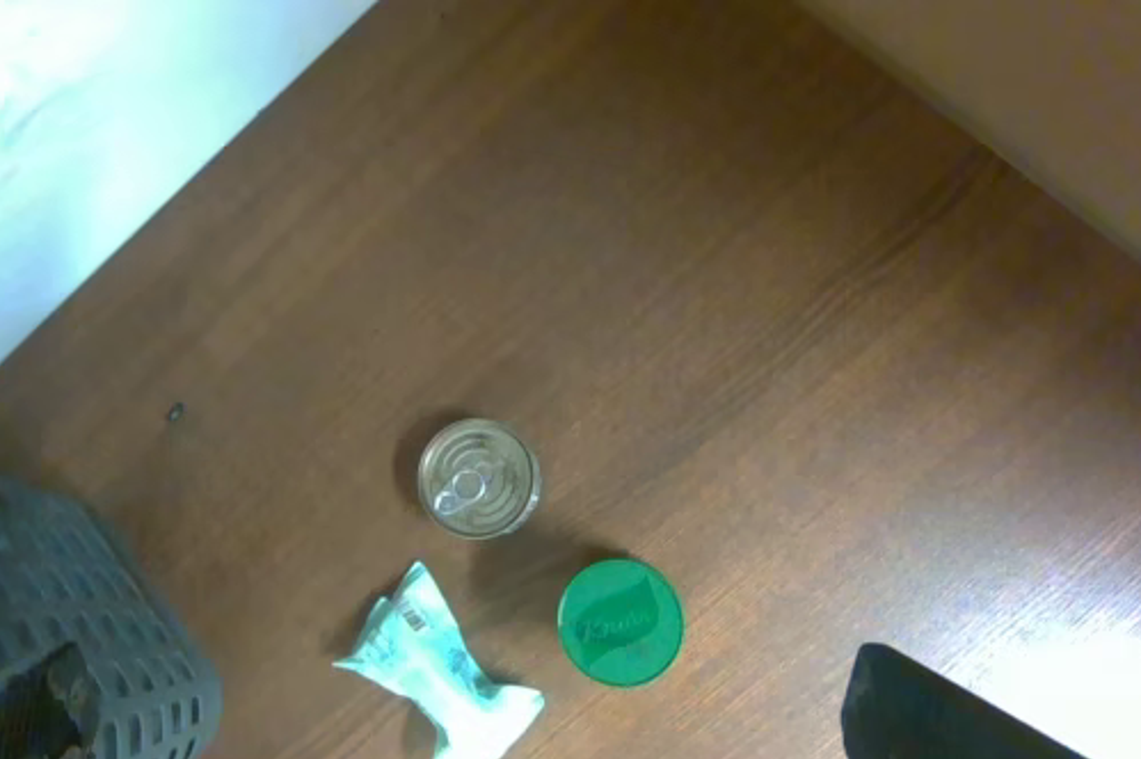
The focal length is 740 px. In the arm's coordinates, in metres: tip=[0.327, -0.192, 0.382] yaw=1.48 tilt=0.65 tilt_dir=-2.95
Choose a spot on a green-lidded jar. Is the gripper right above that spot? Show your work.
Green-lidded jar: at (620, 616)
Going straight down, the gripper lands at: (598, 585)
Offset right in the picture ≈ 0.011 m
Offset up in the picture ≈ -0.015 m
Picture right, in the arm's axes = (cos(yaw), sin(yaw)) = (cos(1.48), sin(1.48)) = (0.091, 0.996)
Picture up, in the arm's axes = (-sin(yaw), cos(yaw)) = (-0.996, 0.091)
Move = offset right × picture right + offset up × picture up = 0.011 × (0.091, 0.996) + (-0.015) × (-0.996, 0.091) = (0.016, 0.010) m
Target = tip + move = (0.327, -0.192) + (0.016, 0.010) = (0.343, -0.182) m
Length of the move = √(0.016² + 0.010²) = 0.019 m
Lined up (within 0.02 m)? 0.019 < 0.02, so yes
